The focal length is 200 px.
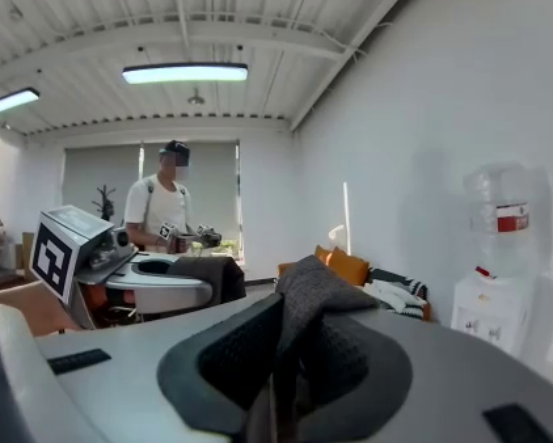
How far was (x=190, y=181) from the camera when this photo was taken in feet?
9.929

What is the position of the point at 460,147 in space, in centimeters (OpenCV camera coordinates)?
(98.7, -37.0, 75.9)

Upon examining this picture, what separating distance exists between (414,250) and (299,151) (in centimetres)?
248.5

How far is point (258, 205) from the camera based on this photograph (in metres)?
3.108

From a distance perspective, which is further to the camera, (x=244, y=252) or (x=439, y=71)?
(x=244, y=252)

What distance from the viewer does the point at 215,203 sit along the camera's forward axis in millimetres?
3117

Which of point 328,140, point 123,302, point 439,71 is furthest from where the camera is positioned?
point 328,140

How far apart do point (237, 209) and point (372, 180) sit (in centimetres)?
219.6

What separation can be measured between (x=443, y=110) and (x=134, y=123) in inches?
152.46

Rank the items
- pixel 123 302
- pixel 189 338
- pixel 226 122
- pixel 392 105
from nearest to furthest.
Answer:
pixel 189 338
pixel 123 302
pixel 392 105
pixel 226 122

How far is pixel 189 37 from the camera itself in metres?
1.122

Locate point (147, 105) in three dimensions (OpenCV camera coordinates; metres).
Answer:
(-1.904, -1.612, 2.290)

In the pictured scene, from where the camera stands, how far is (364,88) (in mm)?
1445

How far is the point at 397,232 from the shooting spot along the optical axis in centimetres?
132.3

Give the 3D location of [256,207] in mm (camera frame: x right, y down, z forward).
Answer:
(-322, -214, 3104)

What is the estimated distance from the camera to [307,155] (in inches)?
112.34

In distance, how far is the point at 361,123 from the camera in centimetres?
158.8

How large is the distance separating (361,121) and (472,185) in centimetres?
128.2

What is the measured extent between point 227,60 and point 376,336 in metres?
2.407

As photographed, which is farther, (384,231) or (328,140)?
(328,140)

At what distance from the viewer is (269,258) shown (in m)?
3.145

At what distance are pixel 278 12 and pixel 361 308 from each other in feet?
6.555

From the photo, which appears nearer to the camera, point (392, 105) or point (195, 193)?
point (392, 105)
